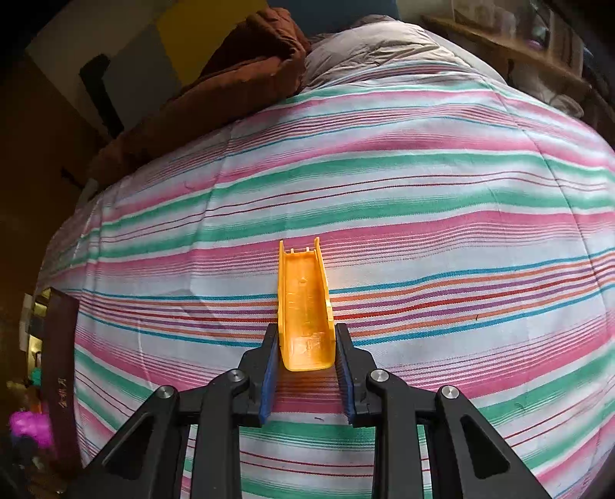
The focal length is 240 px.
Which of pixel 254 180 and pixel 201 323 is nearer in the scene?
pixel 201 323

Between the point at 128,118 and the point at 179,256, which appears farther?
the point at 128,118

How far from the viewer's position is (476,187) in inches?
5.17

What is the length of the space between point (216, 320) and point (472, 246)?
0.172 m

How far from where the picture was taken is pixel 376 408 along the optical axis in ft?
0.215

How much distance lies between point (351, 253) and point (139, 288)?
190 mm

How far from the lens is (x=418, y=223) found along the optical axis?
13.5 centimetres

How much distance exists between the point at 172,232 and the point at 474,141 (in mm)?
288

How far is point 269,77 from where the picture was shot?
0.596 ft

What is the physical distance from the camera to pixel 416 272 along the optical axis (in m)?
0.124

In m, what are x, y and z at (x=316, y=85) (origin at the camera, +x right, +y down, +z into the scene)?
(0.017, -0.314, 0.315)

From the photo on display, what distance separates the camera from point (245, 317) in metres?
0.143

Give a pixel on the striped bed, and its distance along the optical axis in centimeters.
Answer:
(423,199), 14.0 centimeters

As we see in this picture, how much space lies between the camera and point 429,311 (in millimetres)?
114

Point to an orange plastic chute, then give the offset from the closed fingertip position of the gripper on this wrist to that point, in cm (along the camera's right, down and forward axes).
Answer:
(305,308), offset (-0.2, -1.6, -0.9)

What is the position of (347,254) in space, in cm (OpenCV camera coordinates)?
(2.5, -0.8, 14.1)

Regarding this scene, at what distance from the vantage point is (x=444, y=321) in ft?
0.360

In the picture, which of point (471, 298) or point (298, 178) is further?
point (298, 178)

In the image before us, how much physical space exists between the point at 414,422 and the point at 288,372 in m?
0.082
